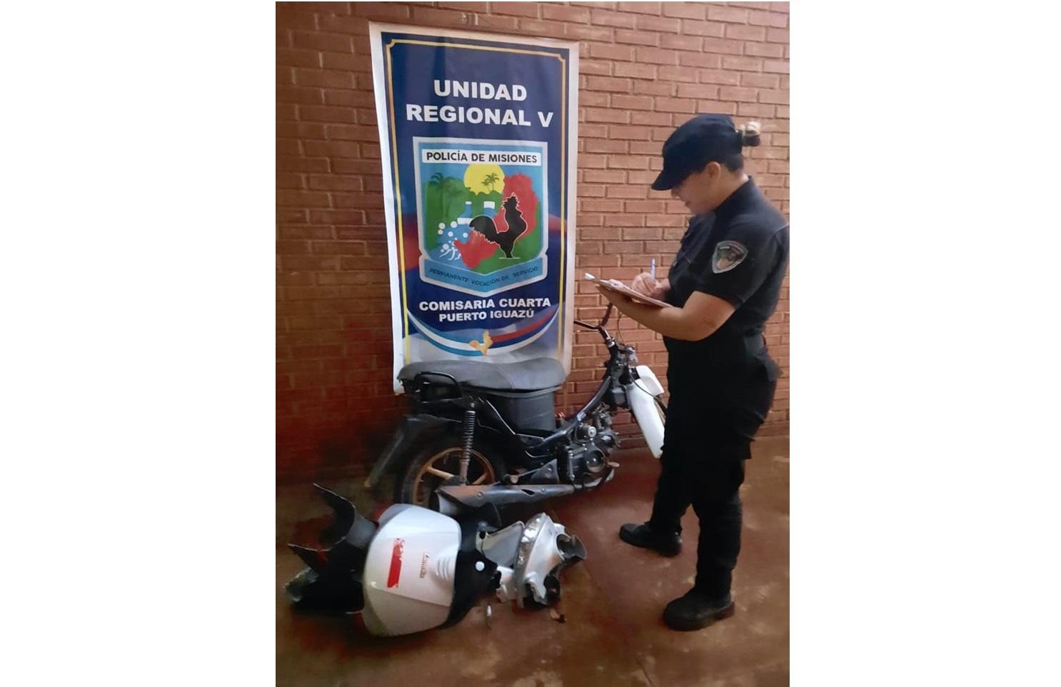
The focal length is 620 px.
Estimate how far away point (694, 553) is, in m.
2.257
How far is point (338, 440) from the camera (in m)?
2.049
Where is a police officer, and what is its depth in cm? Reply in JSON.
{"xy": [711, 353], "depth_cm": 210.3}
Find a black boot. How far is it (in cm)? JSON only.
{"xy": [696, 610], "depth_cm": 220.4}
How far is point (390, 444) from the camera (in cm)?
208.8
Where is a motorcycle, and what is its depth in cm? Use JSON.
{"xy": [513, 429], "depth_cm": 214.6}
